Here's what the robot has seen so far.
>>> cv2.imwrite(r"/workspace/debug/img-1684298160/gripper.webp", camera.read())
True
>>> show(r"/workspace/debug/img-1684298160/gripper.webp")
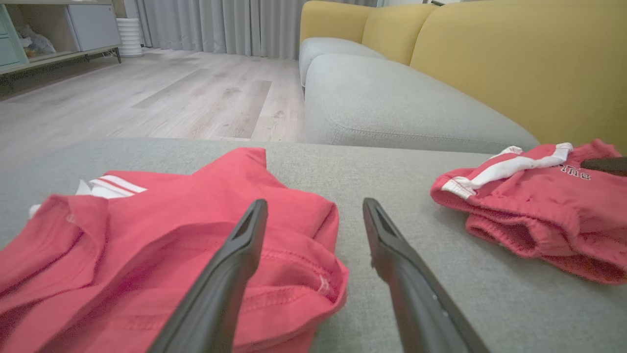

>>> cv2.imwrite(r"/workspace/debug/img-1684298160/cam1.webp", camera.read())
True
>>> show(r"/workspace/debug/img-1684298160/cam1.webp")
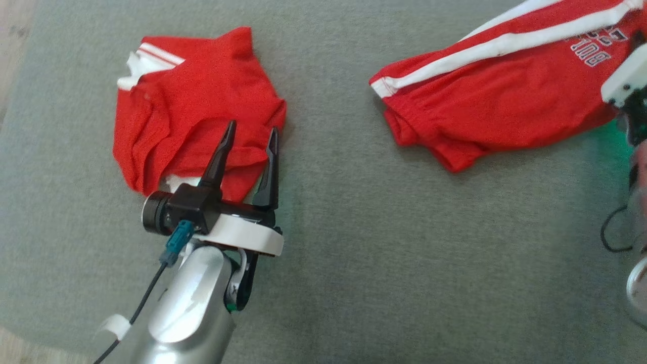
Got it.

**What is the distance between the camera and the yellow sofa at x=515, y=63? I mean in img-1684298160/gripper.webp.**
72 centimeters

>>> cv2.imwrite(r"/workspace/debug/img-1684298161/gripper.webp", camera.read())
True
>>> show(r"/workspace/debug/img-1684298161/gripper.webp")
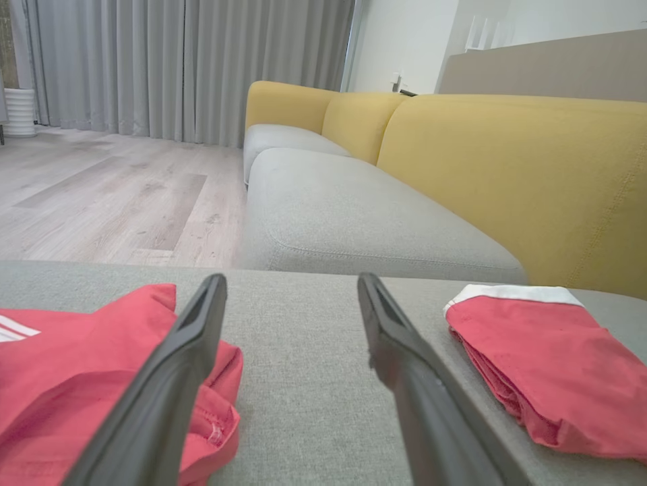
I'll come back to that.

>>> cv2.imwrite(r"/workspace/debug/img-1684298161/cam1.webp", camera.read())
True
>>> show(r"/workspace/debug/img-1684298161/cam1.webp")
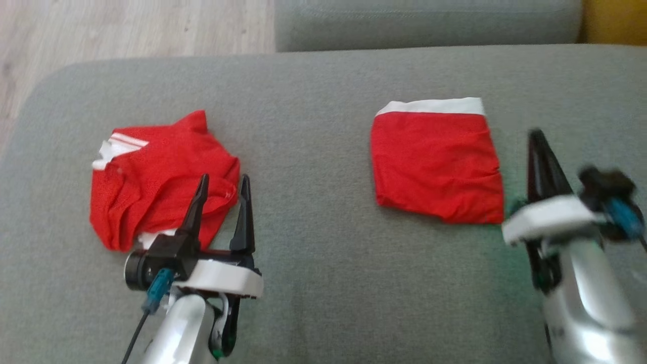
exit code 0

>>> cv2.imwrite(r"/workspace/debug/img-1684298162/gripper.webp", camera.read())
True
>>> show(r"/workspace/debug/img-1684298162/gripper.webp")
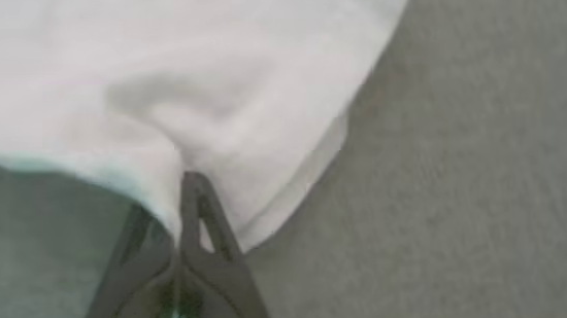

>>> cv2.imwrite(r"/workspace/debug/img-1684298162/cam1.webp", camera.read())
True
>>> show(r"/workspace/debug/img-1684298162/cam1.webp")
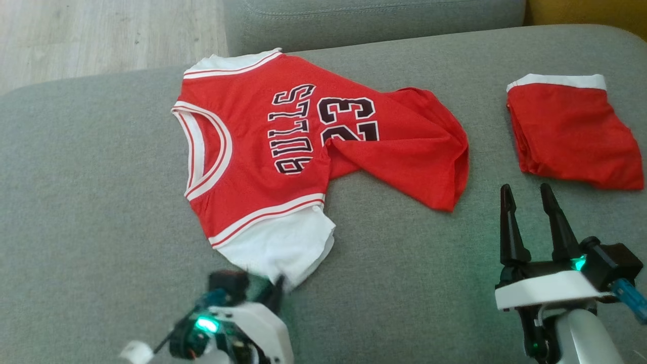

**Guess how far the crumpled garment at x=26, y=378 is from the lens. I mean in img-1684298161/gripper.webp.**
17 centimeters

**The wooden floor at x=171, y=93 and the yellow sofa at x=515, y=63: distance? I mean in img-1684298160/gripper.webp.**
180 centimeters

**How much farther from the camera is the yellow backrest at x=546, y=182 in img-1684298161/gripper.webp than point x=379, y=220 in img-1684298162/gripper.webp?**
63 centimeters

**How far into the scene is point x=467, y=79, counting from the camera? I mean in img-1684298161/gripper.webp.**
159 centimeters

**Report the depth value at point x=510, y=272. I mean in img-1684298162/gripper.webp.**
15 centimeters

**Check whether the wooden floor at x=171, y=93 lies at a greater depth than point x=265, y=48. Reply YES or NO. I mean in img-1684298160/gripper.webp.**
NO

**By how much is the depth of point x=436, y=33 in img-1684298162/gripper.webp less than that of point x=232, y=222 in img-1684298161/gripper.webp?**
136 centimeters

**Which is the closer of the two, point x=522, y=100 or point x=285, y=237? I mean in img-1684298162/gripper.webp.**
point x=285, y=237

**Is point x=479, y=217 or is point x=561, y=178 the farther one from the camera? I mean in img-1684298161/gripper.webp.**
point x=479, y=217

